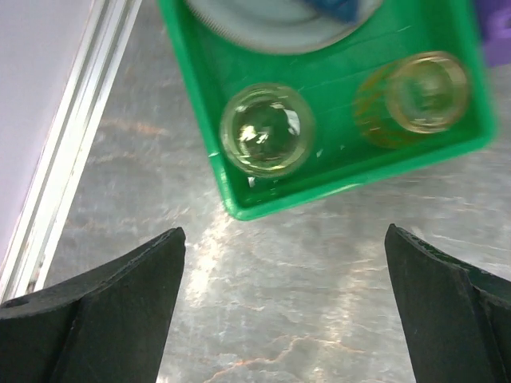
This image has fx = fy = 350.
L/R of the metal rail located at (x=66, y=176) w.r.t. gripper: left
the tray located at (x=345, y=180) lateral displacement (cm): 5 right
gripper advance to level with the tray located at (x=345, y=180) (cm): 12
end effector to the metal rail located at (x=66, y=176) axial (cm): 16
